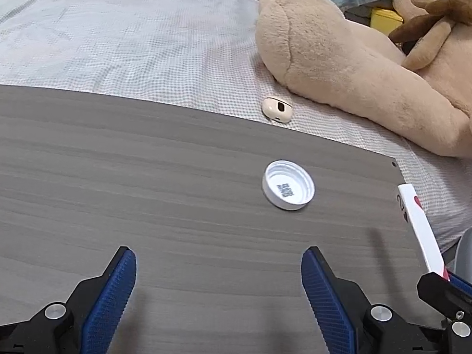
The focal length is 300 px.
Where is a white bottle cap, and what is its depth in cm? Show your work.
Location: (287, 184)
Edge pixels: (268, 166), (305, 204)
Size in pixels = √((305 - 268)² + (204 - 166)²) = 53 px
Actual size ≈ 4.0 cm
Distance from the camera = focal length × actual size / size in pixels = 300 × 4.0 / 53 = 22.6 cm
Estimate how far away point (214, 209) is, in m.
0.20
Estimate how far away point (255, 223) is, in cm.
19.9
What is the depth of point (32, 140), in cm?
19.1
